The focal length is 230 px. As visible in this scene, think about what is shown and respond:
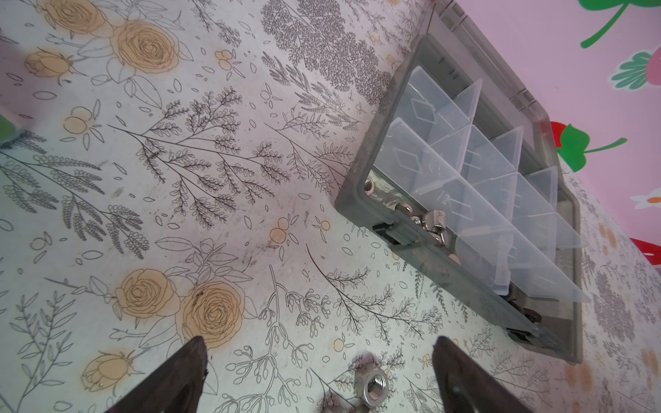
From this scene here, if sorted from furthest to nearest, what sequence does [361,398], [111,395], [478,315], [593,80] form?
[593,80], [478,315], [361,398], [111,395]

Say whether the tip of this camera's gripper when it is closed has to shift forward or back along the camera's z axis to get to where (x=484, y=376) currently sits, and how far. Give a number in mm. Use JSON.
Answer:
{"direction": "back", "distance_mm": 24}

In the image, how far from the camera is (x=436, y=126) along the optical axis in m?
0.24

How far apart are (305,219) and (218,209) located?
0.217 ft

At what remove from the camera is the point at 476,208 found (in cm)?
21.3

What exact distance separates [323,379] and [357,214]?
4.68 inches

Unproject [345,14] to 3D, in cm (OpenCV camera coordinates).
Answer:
(2.8, -21.4, 26.3)

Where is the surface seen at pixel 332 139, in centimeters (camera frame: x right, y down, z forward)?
(1.0, -6.8, 22.0)

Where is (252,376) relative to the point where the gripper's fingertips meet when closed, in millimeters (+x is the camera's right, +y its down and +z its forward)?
(-45, 49, 61)

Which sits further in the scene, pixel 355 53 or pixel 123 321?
pixel 355 53

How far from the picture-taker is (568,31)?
34.1 cm

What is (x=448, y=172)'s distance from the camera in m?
0.19

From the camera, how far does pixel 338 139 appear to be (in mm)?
224

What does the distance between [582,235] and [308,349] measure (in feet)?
1.75

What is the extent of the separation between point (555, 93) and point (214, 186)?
0.56 m

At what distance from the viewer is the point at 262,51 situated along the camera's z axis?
0.21 m

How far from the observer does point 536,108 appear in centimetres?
41.8

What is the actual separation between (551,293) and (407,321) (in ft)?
0.64

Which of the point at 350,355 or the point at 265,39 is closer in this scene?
the point at 350,355

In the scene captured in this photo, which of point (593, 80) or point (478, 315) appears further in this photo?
point (593, 80)

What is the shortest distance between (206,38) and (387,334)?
0.28 meters

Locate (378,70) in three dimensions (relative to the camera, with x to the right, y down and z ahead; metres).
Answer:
(0.066, -0.158, 0.268)

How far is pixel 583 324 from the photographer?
1.153 feet

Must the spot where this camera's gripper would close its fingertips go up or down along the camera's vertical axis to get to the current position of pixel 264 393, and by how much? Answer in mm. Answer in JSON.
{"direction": "down", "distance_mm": 60}

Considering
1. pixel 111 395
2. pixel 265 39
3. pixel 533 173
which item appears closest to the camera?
pixel 111 395

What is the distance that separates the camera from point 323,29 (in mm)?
244

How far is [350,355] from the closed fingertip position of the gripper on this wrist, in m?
0.11
